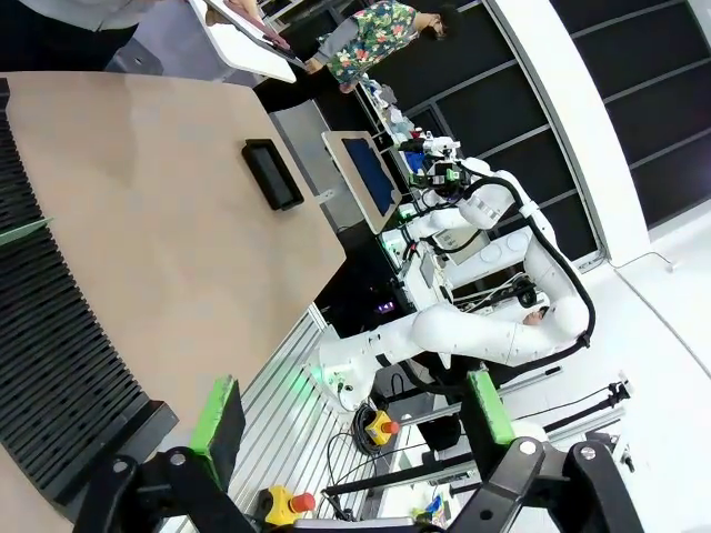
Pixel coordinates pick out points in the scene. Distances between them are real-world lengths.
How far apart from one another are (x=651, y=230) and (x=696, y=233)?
652mm

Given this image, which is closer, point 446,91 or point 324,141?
point 324,141

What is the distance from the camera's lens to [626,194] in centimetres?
405.0

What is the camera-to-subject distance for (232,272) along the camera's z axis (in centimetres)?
69.0

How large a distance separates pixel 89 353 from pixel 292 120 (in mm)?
3777

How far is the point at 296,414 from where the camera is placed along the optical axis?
0.913 metres

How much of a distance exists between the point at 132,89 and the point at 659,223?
5678 millimetres

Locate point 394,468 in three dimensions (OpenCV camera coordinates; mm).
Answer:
(122, 590, 1115)

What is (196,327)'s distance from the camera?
55.6cm

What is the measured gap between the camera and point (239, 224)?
2.514 feet

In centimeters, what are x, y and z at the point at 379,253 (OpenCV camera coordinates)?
(12.9, -9.9, 210.0)

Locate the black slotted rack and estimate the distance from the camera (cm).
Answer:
(56, 345), 32.4 cm

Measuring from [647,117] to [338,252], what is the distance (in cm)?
494.0

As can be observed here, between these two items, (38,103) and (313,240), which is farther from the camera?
(313,240)

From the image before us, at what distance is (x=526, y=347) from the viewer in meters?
0.882

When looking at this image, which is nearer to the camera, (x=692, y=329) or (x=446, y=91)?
(x=692, y=329)

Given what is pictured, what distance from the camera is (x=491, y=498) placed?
8.1 cm

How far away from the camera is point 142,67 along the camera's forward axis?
1.283 m
